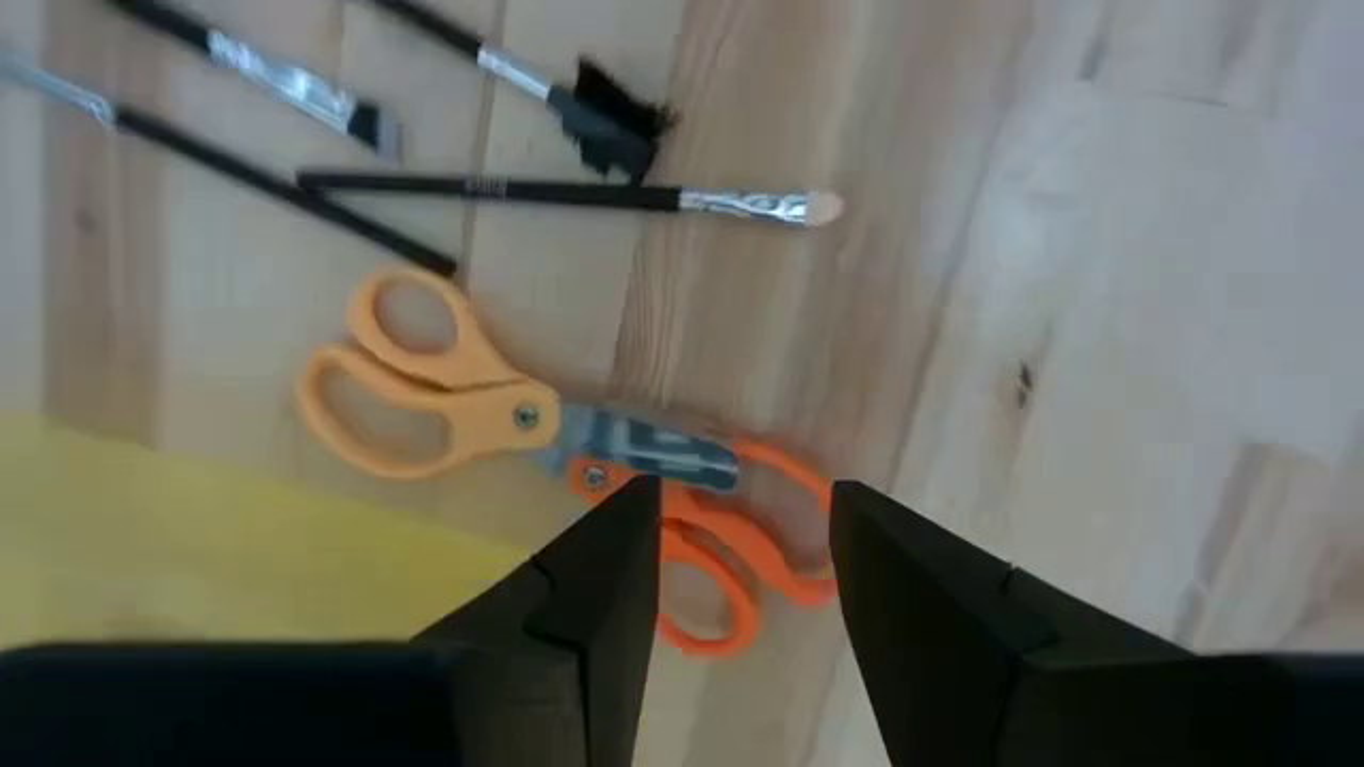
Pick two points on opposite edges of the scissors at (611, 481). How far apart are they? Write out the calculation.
Physical span: about 14.8 cm
Edges: (355, 337), (824, 602)
Span in pixels = sqrt((824 - 355)^2 + (602 - 337)^2) = 539 px
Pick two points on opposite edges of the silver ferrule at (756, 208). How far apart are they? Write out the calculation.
Physical span: about 3.1 cm
Edges: (680, 205), (806, 210)
Span in pixels = sqrt((806 - 680)^2 + (210 - 205)^2) = 126 px
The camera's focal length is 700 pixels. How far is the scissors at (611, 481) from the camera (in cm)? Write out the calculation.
Depth = focal length * physical span / span in pixels = 700 * 14.8 / 539 = 19.2 cm
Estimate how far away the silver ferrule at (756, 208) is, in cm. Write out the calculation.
Depth = focal length * physical span / span in pixels = 700 * 3.1 / 126 = 17.2 cm
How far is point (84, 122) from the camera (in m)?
0.194
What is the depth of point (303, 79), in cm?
18.1
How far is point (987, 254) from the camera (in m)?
0.165
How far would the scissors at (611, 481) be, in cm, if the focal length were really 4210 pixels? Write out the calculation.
Depth = focal length * physical span / span in pixels = 4210 * 14.8 / 539 = 115.6 cm
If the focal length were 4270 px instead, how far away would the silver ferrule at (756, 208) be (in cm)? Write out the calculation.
Depth = focal length * physical span / span in pixels = 4270 * 3.1 / 126 = 105.1 cm
